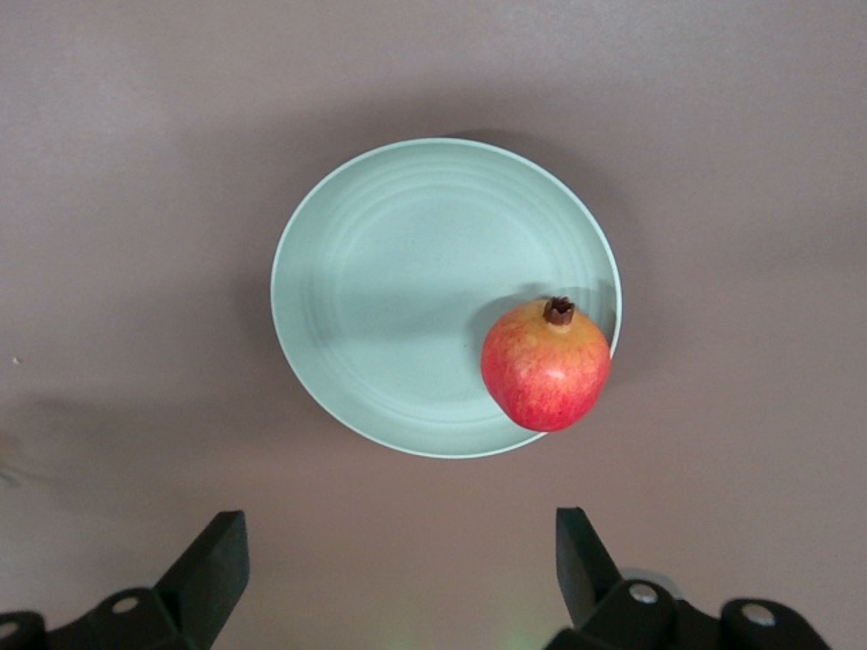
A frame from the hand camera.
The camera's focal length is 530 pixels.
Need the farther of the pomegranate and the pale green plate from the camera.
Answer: The pale green plate.
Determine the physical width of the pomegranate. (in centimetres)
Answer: 7.4 centimetres.
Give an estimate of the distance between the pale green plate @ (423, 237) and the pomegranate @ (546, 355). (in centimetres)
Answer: 11.1 centimetres.
